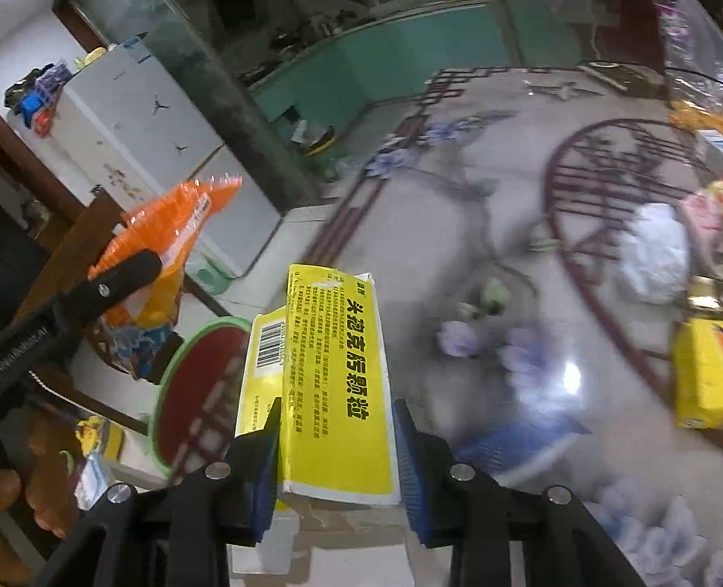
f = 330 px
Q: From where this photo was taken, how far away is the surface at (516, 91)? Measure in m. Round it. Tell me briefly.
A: From where the picture was taken, the surface at (516, 91) is about 0.43 meters away.
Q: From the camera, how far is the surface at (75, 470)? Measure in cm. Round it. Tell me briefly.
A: From the lens, the surface at (75, 470) is about 118 centimeters away.
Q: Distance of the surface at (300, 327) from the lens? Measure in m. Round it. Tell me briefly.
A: The surface at (300, 327) lies at roughly 0.12 meters from the camera.
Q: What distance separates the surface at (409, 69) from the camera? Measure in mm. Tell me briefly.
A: The distance from the camera to the surface at (409, 69) is 2196 millimeters.
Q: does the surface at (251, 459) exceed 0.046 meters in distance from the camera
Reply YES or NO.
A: YES
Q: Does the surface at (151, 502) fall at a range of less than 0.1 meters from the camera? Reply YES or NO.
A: YES
